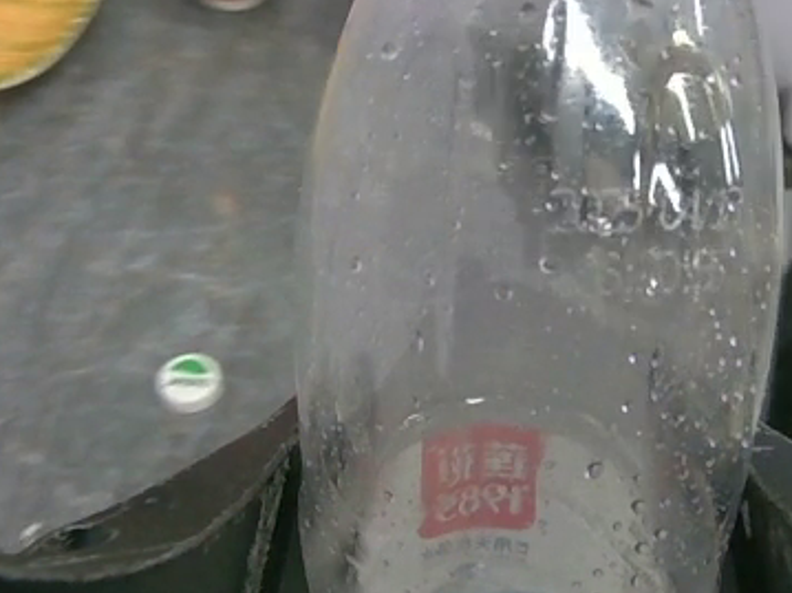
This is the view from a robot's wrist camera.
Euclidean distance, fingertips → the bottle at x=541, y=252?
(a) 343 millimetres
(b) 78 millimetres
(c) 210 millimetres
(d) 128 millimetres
(b) 78 millimetres
